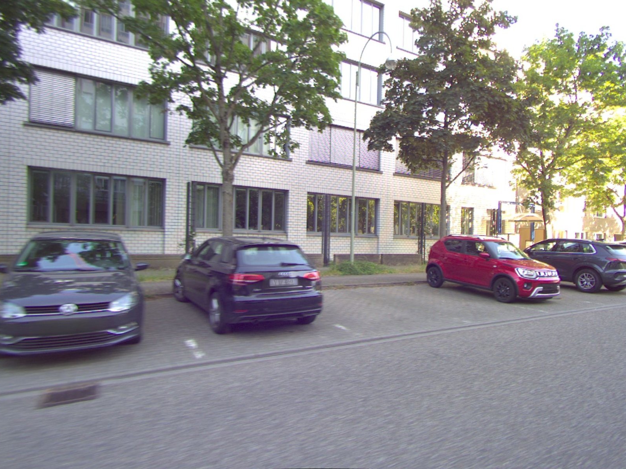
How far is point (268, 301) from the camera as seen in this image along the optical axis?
18.6 ft

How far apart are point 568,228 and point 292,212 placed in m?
25.0

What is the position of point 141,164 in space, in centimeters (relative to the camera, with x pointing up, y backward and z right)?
(272, -1574, -690)

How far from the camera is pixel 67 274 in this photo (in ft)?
16.5

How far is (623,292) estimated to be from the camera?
1106cm

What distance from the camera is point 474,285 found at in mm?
10181

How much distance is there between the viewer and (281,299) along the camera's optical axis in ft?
18.8

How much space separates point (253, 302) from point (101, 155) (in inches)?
496

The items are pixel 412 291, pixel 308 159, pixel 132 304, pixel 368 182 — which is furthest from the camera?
pixel 368 182

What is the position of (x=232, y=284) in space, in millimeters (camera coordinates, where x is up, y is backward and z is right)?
(-692, -5580, -1153)

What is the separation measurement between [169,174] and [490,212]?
66.7ft

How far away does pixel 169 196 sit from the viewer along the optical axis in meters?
16.3

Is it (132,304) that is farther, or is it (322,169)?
(322,169)

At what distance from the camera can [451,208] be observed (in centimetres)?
2445

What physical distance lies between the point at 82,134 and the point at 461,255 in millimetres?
14119

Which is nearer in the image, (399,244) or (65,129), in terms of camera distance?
(65,129)

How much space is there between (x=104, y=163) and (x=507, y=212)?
2274 centimetres

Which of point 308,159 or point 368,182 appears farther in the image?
point 368,182

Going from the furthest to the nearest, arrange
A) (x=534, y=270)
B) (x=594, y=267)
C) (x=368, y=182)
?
1. (x=368, y=182)
2. (x=594, y=267)
3. (x=534, y=270)

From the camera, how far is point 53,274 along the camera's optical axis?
5.10 metres

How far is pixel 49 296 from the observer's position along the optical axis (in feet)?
14.7

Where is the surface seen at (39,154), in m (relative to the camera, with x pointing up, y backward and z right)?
(2.77, -14.15, -9.82)

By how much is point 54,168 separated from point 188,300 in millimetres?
10132
